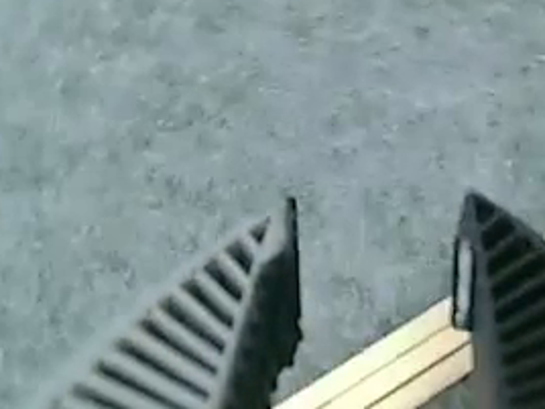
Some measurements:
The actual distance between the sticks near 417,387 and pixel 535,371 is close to 4.8 in.
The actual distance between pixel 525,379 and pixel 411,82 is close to 6.6 in.
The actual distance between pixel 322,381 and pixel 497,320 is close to 4.7 in.
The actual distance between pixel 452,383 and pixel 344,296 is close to 1.3 in.
